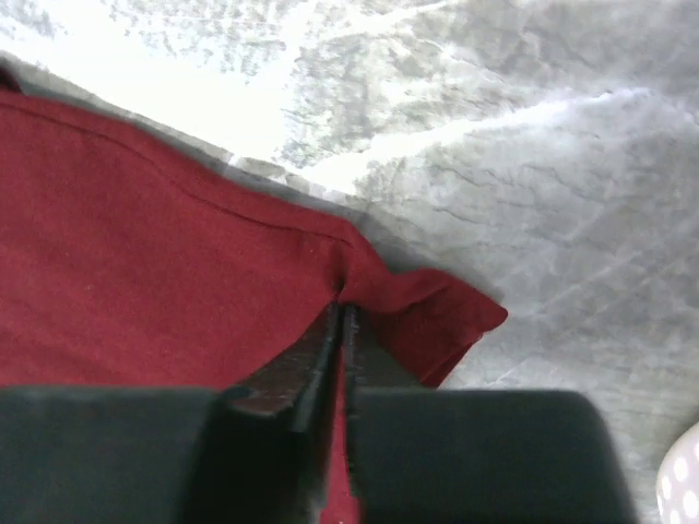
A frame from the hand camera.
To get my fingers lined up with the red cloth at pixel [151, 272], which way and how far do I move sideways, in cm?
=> left by 6.8 centimetres
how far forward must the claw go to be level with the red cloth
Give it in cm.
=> about 1.1 centimetres
